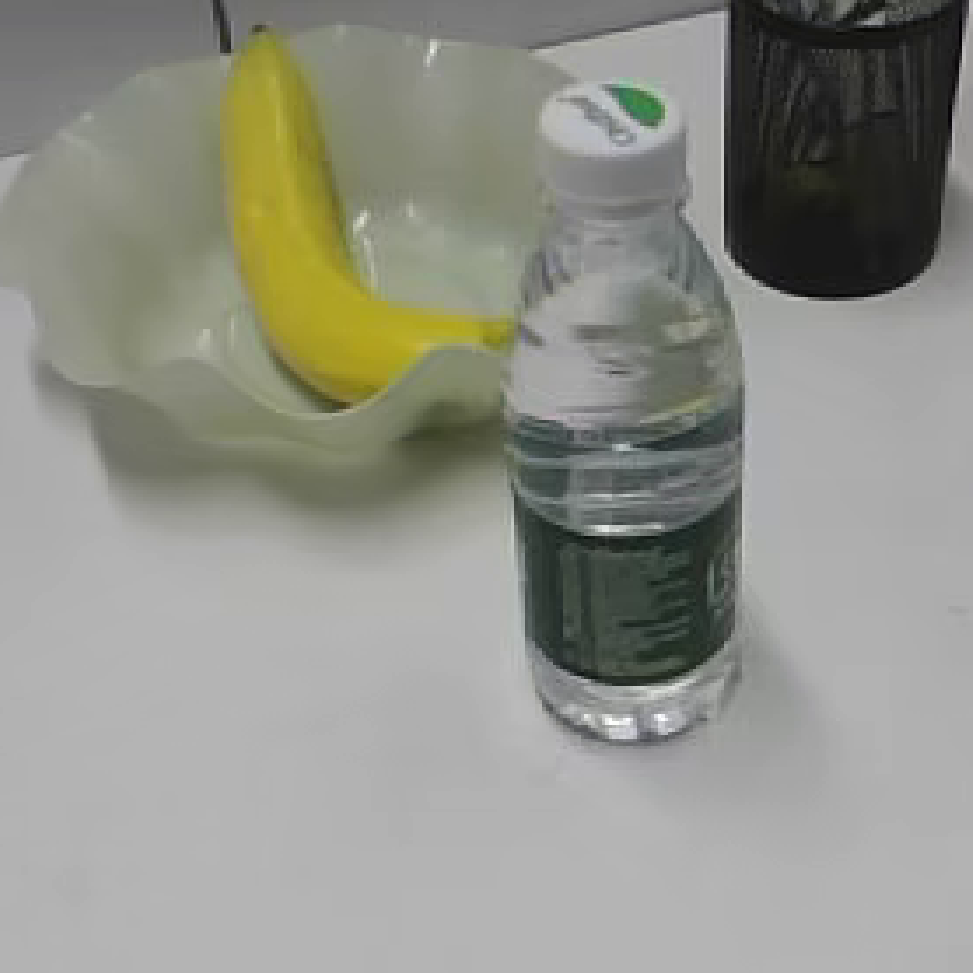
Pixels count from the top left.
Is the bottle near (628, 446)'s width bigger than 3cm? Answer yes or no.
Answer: Yes
